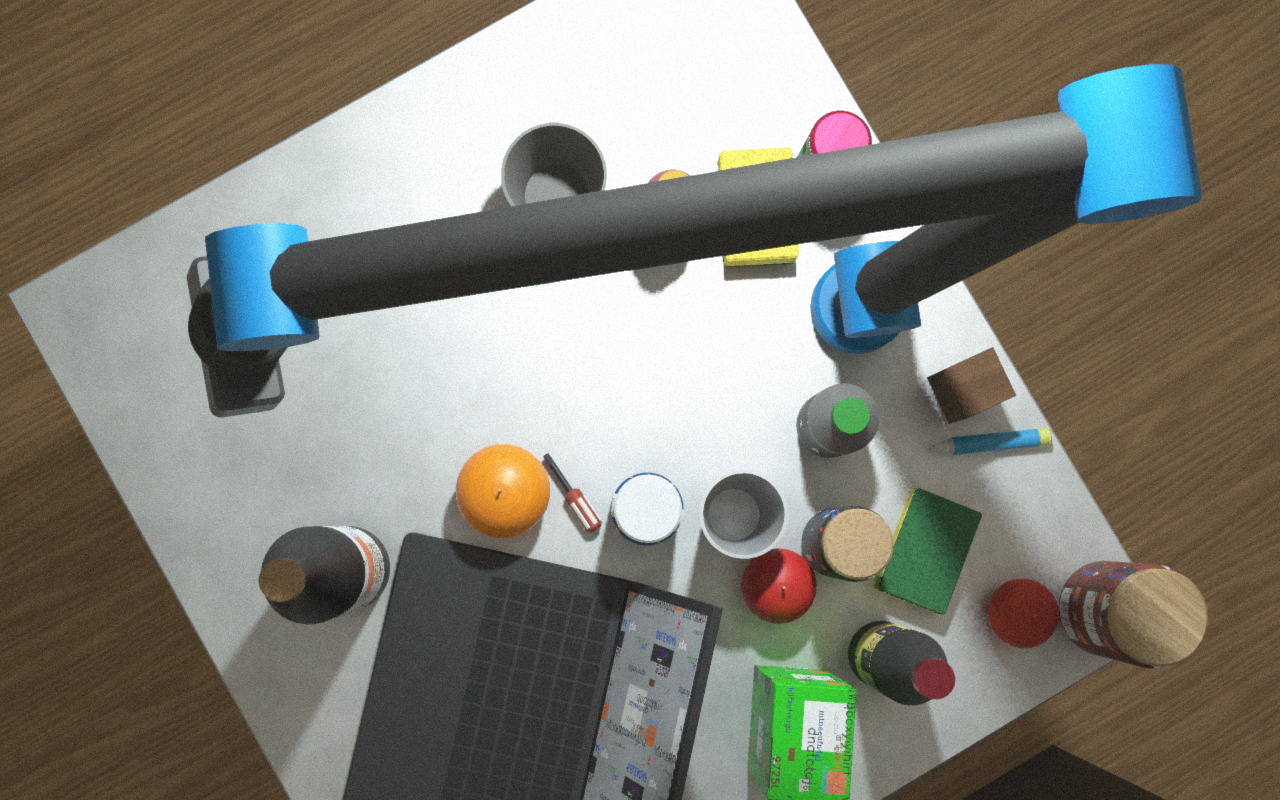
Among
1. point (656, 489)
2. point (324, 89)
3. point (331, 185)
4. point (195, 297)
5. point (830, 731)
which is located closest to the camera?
point (195, 297)

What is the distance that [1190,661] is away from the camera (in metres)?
2.319

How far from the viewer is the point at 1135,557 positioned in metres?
2.329

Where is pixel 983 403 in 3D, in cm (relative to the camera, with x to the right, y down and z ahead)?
(29.7, 0.3, 137.0)

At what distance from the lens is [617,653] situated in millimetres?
1390

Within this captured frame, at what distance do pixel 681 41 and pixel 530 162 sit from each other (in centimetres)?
18.6

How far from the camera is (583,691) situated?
1.399m

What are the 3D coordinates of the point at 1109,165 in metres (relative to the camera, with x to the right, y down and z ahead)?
(0.247, -0.123, 0.832)

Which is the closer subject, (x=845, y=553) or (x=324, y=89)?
(x=845, y=553)

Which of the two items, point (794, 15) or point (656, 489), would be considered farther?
point (794, 15)

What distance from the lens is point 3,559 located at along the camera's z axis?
7.503ft

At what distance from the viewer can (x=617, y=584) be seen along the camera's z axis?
4.620ft

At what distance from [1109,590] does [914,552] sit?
175 millimetres

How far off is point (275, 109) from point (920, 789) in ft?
4.512

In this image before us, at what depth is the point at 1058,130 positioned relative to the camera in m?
0.849

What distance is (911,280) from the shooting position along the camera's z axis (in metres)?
1.185

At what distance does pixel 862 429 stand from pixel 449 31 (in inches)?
50.82
